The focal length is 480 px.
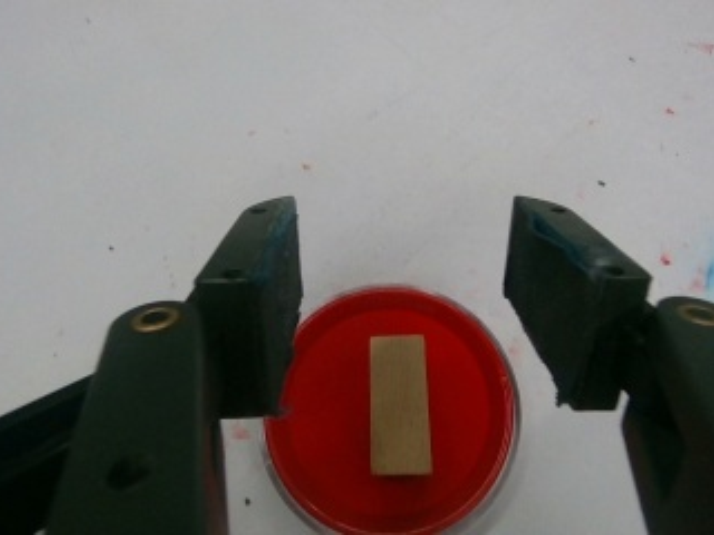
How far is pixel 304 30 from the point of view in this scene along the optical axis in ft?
0.778

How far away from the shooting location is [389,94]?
21.5 cm

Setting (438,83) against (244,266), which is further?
(438,83)

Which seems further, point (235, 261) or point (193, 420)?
point (235, 261)

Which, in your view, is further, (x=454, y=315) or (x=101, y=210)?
(x=101, y=210)

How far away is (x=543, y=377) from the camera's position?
15.8 centimetres

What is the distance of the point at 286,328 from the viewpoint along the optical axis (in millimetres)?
98

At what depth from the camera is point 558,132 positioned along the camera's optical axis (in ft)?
0.647

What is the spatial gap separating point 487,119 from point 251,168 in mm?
103

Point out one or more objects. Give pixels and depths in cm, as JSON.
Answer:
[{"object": "small wooden stamp", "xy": [398, 402], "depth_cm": 12.4}]

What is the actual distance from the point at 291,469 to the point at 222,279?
0.276 ft

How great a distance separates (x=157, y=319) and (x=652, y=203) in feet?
0.591

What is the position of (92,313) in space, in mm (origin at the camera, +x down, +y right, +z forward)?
(17, -99, 185)

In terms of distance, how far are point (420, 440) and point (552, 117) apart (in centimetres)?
15.0

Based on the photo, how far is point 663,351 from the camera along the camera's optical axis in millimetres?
69

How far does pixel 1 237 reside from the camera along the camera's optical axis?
20.4cm

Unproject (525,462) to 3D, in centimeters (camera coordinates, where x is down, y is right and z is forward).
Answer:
(6.1, 5.3, 14.8)

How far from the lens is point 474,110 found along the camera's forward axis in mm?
207
